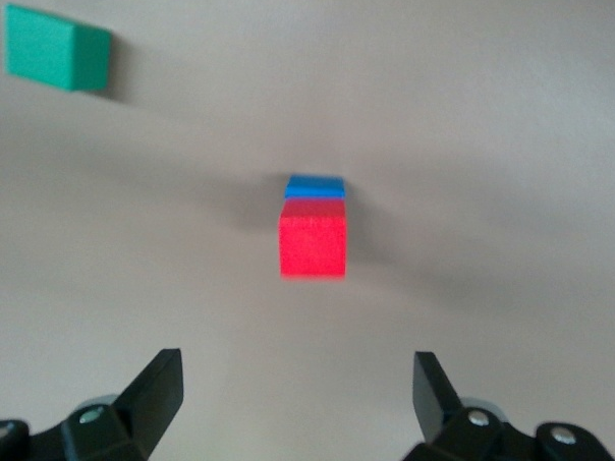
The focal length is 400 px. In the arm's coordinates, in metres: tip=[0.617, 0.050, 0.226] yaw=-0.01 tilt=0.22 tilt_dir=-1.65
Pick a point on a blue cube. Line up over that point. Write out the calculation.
Blue cube: at (315, 186)
Spot straight below the gripper: (314, 242)
Error right in the image ≈ -0.001 m
Error up in the image ≈ 0.025 m
Image right, in the arm's axes = (cos(yaw), sin(yaw)) = (cos(-0.01), sin(-0.01)) = (1.000, -0.010)
Image up, in the arm's axes = (-sin(yaw), cos(yaw)) = (0.010, 1.000)
Move = error right × image right + error up × image up = -0.001 × (1.000, -0.010) + 0.025 × (0.010, 1.000) = (-0.001, 0.025) m
Goal = tip + move = (0.617, 0.050) + (-0.001, 0.025) = (0.616, 0.075) m
Distance to move = √((-0.001)² + 0.025²) = 0.025 m
Lined up before moving (within 0.02 m)? 0.025 ≥ 0.02, so no
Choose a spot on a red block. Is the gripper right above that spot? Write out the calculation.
Red block: at (313, 244)
Spot straight below the gripper: (314, 242)
Error right in the image ≈ -0.001 m
Error up in the image ≈ -0.003 m
Image right, in the arm's axes = (cos(yaw), sin(yaw)) = (cos(-0.01), sin(-0.01)) = (1.000, -0.010)
Image up, in the arm's axes = (-sin(yaw), cos(yaw)) = (0.010, 1.000)
Move = error right × image right + error up × image up = -0.001 × (1.000, -0.010) + (-0.003) × (0.010, 1.000) = (-0.001, -0.003) m
Goal = tip + move = (0.617, 0.050) + (-0.001, -0.003) = (0.616, 0.047) m
Distance to move = √((-0.001)² + (-0.003)²) = 0.003 m
Lined up (within 0.02 m)? 0.003 < 0.02, so yes
